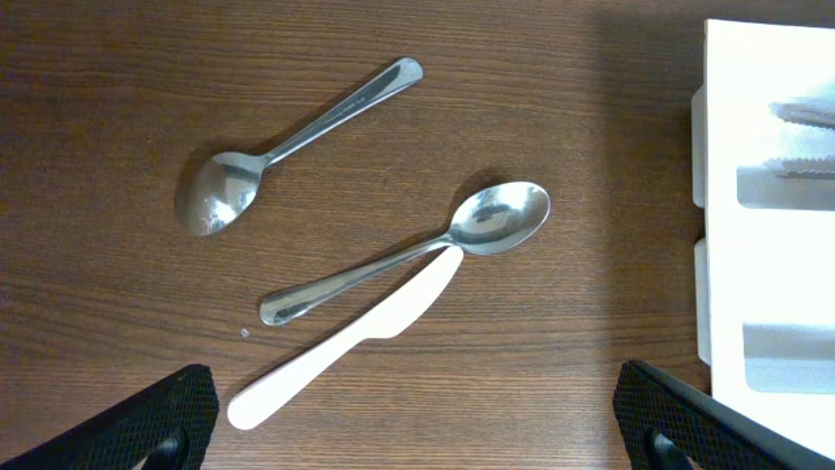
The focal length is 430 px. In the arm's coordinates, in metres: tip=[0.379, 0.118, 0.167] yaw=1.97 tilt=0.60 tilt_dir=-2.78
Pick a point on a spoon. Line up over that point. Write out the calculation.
Spoon: at (500, 216)
Going straight down, the gripper lands at: (408, 327)
Error right in the image ≈ 0.059 m
Error up in the image ≈ 0.073 m
Image right, in the arm's axes = (cos(yaw), sin(yaw)) = (cos(1.97), sin(1.97)) = (-0.389, 0.921)
Image up, in the arm's axes = (-sin(yaw), cos(yaw)) = (-0.921, -0.389)
Move = error right × image right + error up × image up = 0.059 × (-0.389, 0.921) + 0.073 × (-0.921, -0.389) = (-0.090, 0.026) m
New position = tip + move = (0.379, 0.118) + (-0.090, 0.026) = (0.289, 0.144) m
Distance to move = √((-0.090)² + 0.026²) = 0.094 m
Lined up to begin with (within 0.02 m)? 0.094 ≥ 0.02, so no
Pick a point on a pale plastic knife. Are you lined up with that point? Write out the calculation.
Pale plastic knife: at (268, 393)
Going straight down, the gripper lands at: (408, 327)
Error right in the image ≈ -0.087 m
Error up in the image ≈ -0.041 m
Image right, in the arm's axes = (cos(yaw), sin(yaw)) = (cos(1.97), sin(1.97)) = (-0.389, 0.921)
Image up, in the arm's axes = (-sin(yaw), cos(yaw)) = (-0.921, -0.389)
Move = error right × image right + error up × image up = -0.087 × (-0.389, 0.921) + (-0.041) × (-0.921, -0.389) = (0.072, -0.064) m
New position = tip + move = (0.379, 0.118) + (0.072, -0.064) = (0.451, 0.054) m
Distance to move = √(0.072² + (-0.064)²) = 0.096 m
Lined up (within 0.02 m)? 0.096 ≥ 0.02, so no
